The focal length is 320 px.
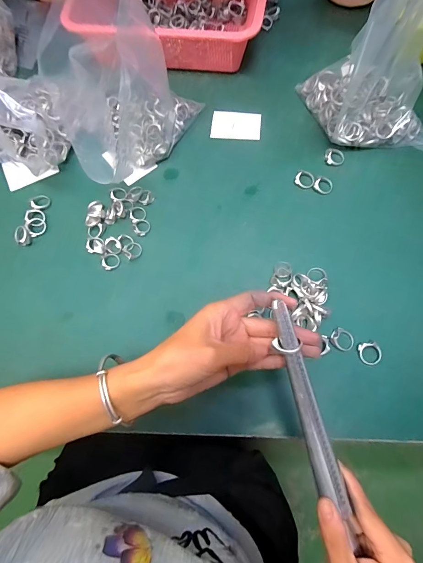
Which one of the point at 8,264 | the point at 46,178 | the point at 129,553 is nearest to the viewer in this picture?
the point at 129,553

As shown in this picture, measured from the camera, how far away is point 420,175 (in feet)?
1.53

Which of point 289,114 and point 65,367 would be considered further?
point 289,114

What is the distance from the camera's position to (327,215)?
440 mm

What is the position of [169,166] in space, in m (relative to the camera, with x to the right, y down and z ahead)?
(-0.063, -0.172, 0.480)

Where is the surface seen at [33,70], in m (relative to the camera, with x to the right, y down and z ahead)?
(-0.320, -0.380, 0.578)

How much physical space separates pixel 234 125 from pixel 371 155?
0.690 feet

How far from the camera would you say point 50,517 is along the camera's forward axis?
260 mm

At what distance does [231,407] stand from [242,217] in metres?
0.25

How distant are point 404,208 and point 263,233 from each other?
0.661 feet

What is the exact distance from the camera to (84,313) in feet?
1.33

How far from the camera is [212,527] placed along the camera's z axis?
0.32 meters

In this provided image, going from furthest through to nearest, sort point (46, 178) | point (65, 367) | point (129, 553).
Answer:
1. point (46, 178)
2. point (65, 367)
3. point (129, 553)

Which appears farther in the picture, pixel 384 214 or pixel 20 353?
pixel 384 214

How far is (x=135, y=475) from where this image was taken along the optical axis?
430 millimetres

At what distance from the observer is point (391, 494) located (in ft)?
3.00

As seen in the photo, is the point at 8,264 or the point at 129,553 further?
the point at 8,264

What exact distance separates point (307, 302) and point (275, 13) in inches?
21.08

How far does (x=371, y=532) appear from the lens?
24.6cm

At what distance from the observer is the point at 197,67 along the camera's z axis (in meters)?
0.53

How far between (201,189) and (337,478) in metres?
0.38

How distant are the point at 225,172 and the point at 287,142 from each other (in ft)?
0.34

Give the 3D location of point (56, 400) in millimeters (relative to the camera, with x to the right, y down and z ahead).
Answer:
(-136, 104, 282)
